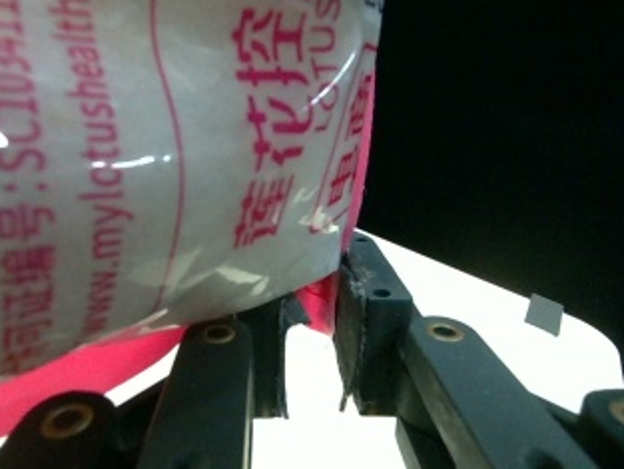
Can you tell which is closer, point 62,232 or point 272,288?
point 62,232

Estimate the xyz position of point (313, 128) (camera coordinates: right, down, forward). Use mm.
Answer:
(0, -16, 65)

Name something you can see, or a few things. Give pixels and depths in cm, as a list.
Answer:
- packet (96, 164): 4.6 cm

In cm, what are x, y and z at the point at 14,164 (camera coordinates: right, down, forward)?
(-3.0, -0.7, 4.1)

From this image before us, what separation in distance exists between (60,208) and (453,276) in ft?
0.998

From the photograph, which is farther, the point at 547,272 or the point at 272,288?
the point at 547,272

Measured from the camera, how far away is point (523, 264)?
360 millimetres

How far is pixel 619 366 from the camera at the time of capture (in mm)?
264

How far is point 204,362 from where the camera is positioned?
64 millimetres

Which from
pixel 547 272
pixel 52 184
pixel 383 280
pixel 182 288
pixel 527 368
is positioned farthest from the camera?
pixel 547 272

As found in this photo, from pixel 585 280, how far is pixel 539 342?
0.353 feet

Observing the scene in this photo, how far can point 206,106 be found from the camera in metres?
0.053

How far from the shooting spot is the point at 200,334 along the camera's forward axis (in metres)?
0.071

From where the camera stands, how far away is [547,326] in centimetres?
28.2

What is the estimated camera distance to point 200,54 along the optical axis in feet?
0.170

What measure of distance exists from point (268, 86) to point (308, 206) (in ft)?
0.071

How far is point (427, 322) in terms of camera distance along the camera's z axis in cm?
7.7
